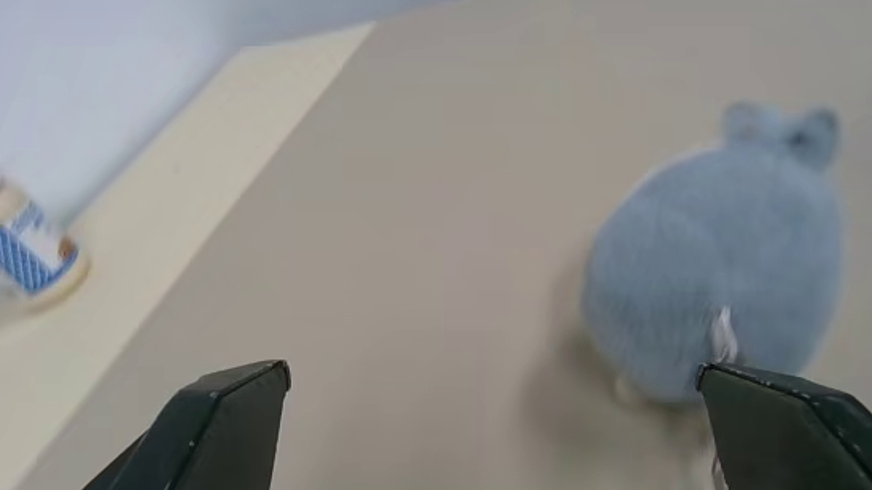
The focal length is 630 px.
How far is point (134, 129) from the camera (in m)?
0.593
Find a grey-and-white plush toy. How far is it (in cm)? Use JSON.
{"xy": [715, 266], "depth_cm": 17.4}
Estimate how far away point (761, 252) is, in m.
0.171
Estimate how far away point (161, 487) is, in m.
0.062
